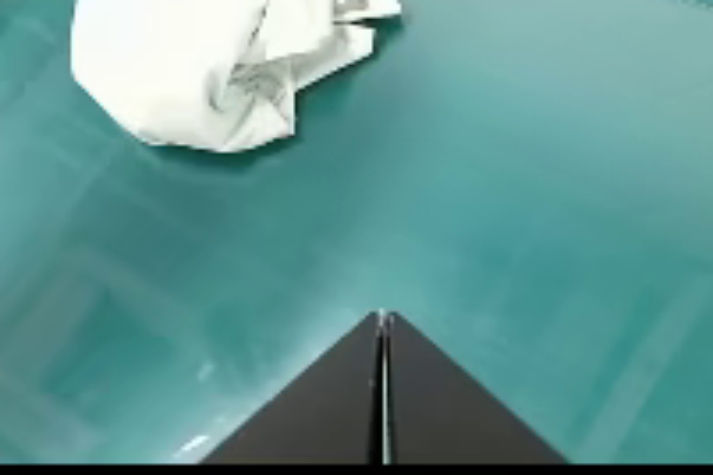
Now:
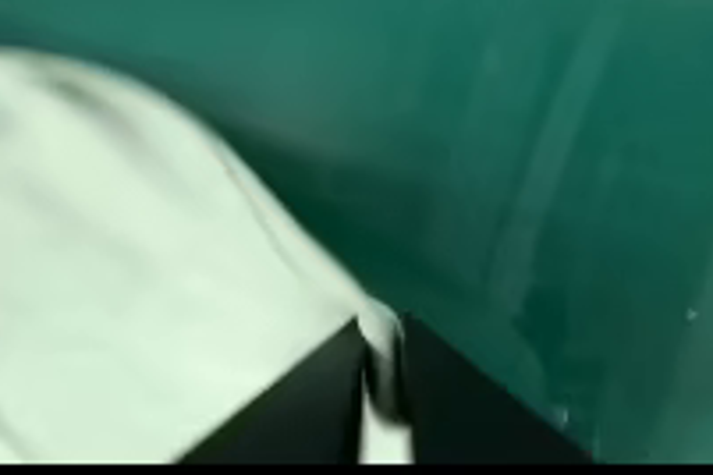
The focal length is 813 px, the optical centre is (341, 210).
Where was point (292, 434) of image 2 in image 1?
on the gripper
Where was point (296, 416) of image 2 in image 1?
on the gripper
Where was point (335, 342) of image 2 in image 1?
on the gripper
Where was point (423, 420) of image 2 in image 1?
on the gripper
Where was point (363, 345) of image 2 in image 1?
on the gripper
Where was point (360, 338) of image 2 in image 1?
on the gripper
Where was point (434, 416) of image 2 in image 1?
on the gripper
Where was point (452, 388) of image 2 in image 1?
on the gripper
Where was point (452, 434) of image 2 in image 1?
on the gripper
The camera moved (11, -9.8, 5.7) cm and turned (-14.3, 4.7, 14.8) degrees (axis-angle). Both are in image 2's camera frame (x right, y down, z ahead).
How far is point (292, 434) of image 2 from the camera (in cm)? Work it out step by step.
Same point in image 1: it moves with the camera, so can't triangulate
Estimated depth ≈ 11.2 cm
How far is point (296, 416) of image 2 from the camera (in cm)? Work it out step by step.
Same point in image 1: it moves with the camera, so can't triangulate
Estimated depth ≈ 11.7 cm
